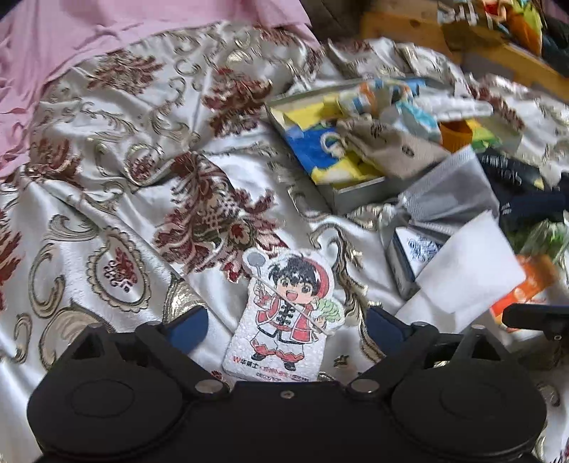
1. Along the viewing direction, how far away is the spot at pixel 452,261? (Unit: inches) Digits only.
5.9
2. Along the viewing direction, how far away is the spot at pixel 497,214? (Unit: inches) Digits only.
6.9
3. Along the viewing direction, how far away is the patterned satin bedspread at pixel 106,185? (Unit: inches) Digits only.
10.8
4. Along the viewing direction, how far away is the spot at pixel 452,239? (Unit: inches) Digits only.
6.3
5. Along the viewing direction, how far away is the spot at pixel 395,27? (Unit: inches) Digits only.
19.6
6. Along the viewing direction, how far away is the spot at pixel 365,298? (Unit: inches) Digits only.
7.1
